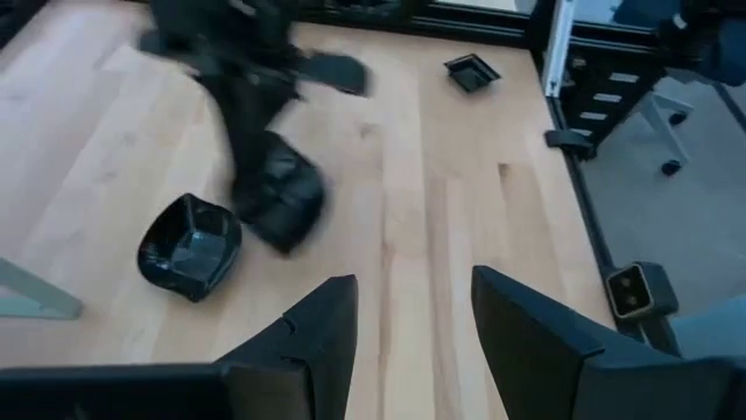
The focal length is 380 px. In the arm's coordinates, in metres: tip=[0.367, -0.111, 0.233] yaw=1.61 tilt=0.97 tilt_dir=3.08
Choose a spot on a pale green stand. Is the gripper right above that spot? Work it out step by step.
Pale green stand: at (40, 301)
Spot straight below the gripper: (345, 407)
Offset right in the picture ≈ -0.233 m
Offset up in the picture ≈ 0.059 m
Picture right, in the arm's axes = (cos(yaw), sin(yaw)) = (cos(1.61), sin(1.61)) = (-0.039, 0.999)
Picture up, in the arm's axes = (-sin(yaw), cos(yaw)) = (-0.999, -0.039)
Move = offset right * picture right + offset up * picture up = -0.233 * (-0.039, 0.999) + 0.059 * (-0.999, -0.039) = (-0.050, -0.235) m
Target = tip + move = (0.367, -0.111) + (-0.050, -0.235) = (0.317, -0.346) m
Distance to move = sqrt((-0.050)^2 + (-0.235)^2) = 0.240 m
Lined up (within 0.02 m)? 0.240 >= 0.02, so no
